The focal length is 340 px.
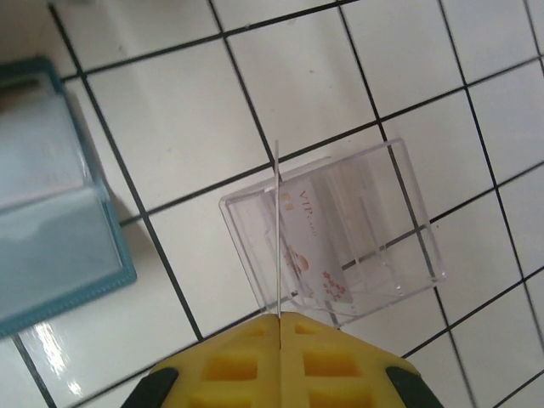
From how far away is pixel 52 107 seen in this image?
0.673 ft

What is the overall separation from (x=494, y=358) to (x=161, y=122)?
369 mm

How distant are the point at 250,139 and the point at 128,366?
18.1 cm

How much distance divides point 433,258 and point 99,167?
28.0cm

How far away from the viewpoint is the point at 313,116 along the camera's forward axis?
0.865ft

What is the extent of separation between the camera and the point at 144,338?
0.758 ft

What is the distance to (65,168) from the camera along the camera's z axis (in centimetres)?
20.6

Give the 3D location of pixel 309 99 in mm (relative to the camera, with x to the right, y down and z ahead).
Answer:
(30, -84, 262)

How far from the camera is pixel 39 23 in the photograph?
0.687 ft

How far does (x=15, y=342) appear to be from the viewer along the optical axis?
0.210 m

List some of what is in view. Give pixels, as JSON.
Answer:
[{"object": "pale credit card", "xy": [313, 234]}, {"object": "clear tray", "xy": [340, 229]}]

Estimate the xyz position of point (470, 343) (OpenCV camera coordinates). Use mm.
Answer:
(188, 129, 314)

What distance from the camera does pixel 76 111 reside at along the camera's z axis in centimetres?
21.6

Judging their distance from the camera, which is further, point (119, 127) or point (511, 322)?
point (511, 322)

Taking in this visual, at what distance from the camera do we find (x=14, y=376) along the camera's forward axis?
210 mm

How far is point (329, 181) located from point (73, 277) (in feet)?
0.624

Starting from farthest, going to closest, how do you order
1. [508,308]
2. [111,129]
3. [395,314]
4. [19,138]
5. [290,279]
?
[508,308], [395,314], [290,279], [111,129], [19,138]

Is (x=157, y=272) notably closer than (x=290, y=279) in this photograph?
Yes
